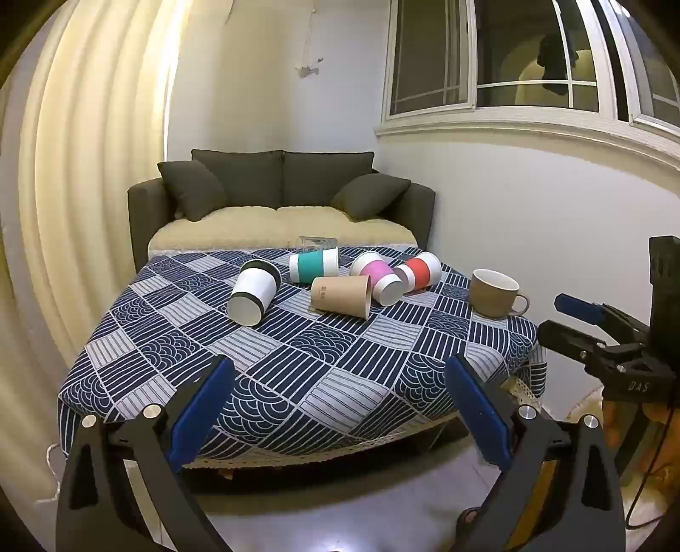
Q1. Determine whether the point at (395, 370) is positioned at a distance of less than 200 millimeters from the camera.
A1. no

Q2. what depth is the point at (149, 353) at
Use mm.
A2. about 271 millimeters

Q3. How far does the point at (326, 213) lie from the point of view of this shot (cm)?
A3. about 124.1 centimeters

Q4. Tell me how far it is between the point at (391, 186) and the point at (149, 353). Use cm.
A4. about 114.6 centimeters

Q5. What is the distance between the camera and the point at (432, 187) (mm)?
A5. about 1128 millimeters

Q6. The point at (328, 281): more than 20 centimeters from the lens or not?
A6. yes

